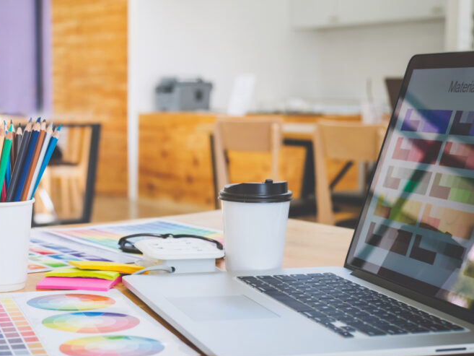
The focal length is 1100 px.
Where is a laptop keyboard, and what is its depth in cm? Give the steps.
Pixel: (347, 305)
Endpoints: (240, 279), (462, 330)
Apparent span = √((462 − 240)² + (330 − 279)²) = 228 px
Physical span ≈ 21.6 cm
Distance from the camera = focal length × physical span / apparent span = 1100 × 21.6 / 228 = 104.2 cm
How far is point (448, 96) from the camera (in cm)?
108.8
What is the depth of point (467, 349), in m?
0.960
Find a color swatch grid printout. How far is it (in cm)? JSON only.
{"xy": [43, 330], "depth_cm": 103.1}
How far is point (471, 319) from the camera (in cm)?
99.2
